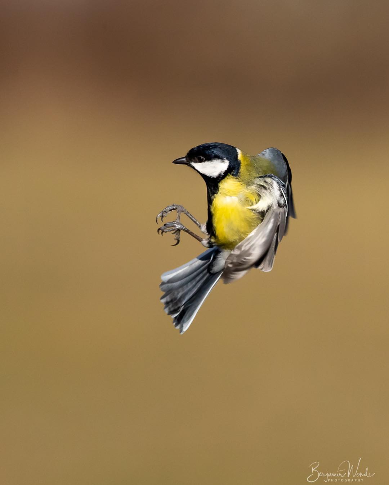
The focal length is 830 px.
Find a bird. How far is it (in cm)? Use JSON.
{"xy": [228, 223], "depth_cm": 40.2}
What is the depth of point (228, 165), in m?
0.39
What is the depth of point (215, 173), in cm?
39.4
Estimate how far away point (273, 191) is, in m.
0.37
